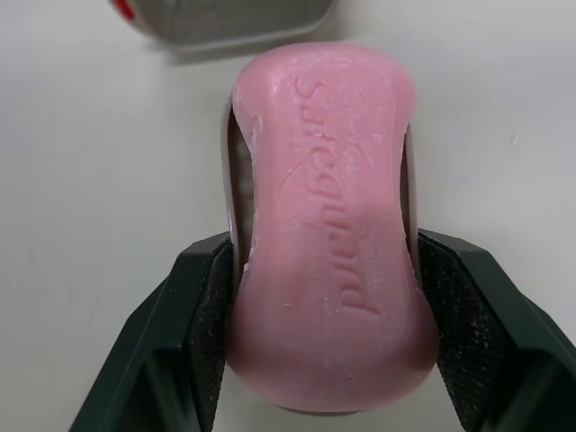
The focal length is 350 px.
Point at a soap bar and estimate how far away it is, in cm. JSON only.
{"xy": [328, 224], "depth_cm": 7.6}
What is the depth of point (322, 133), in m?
0.08
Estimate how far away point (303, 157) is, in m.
0.08
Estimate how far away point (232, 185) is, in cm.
9.6
